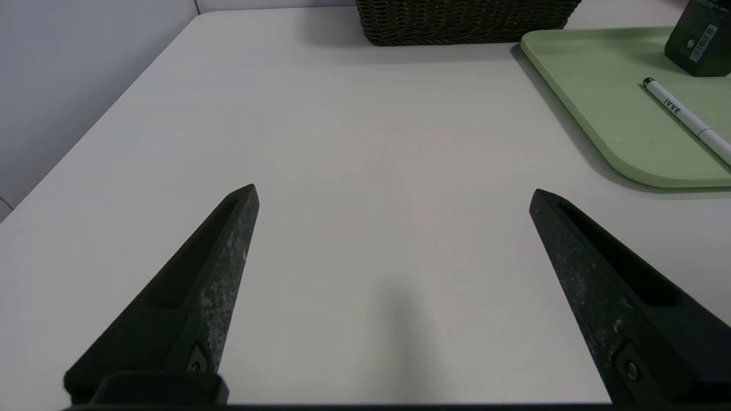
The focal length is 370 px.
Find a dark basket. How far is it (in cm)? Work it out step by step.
Pixel: (402, 21)
Opposite edges: (361, 22), (565, 22)
Apparent size = 565 - 361 = 204 px
Real size ≈ 23.3 cm
Distance from the camera = focal length × real size / apparent size = 370 × 23.3 / 204 = 42.3 cm
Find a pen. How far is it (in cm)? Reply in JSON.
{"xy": [689, 119], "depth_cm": 29.4}
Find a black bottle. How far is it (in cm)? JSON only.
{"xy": [699, 41], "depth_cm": 35.2}
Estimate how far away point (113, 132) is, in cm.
32.1
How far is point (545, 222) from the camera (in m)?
0.11
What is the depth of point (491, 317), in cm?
18.5
